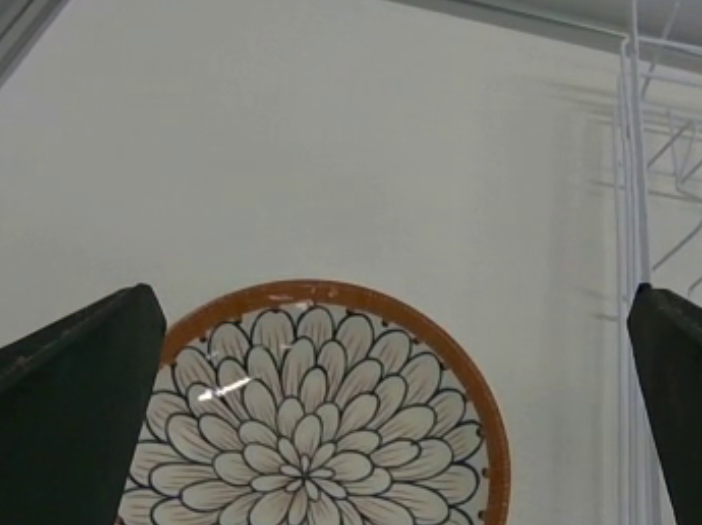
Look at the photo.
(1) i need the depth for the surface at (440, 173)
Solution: Estimated at 55.4 centimetres.
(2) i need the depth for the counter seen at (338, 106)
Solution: Estimated at 58.6 centimetres.
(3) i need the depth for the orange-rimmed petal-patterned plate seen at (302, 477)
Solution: Estimated at 42.3 centimetres.
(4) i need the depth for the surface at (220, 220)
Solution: Estimated at 52.2 centimetres.
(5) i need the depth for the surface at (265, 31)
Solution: Estimated at 62.9 centimetres.
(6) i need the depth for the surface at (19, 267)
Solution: Estimated at 49.5 centimetres.
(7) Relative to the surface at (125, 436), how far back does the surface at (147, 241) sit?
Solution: 37.3 centimetres behind.
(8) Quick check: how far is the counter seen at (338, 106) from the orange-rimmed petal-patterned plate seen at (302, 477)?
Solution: Roughly 27.8 centimetres.
